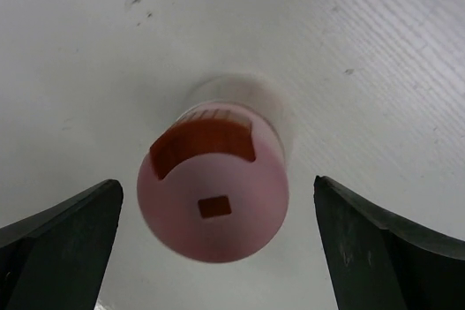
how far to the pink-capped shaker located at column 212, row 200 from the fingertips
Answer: The gap from the gripper tips to the pink-capped shaker located at column 212, row 200 is around 4.4cm.
